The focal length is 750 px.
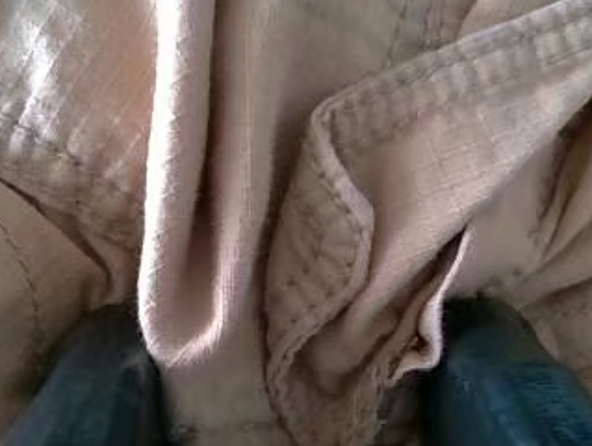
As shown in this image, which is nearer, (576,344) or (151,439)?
(151,439)

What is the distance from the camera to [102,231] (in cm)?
8.5

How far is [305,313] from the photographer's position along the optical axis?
79mm

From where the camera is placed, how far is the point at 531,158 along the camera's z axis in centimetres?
8.9

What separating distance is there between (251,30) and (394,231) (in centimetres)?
2.5

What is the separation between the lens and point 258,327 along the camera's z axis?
0.08 m

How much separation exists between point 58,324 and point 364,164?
0.04m

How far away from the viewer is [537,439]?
64 mm

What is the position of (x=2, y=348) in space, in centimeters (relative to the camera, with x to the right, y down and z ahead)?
(-3.2, 1.4, 7.9)

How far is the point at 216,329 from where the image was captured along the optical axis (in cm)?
7.7

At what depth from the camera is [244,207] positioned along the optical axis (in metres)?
0.08

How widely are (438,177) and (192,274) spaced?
0.092ft

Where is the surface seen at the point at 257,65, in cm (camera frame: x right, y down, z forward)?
(-0.4, -1.6, 7.8)

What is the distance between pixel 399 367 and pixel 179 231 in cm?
2.7

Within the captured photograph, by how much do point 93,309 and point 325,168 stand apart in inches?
1.21

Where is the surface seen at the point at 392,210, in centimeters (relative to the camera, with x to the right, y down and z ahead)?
(1.0, -0.1, 8.2)

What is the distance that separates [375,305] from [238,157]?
2.1 centimetres

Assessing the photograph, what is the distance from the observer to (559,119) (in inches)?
3.35

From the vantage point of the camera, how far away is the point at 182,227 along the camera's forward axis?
76mm
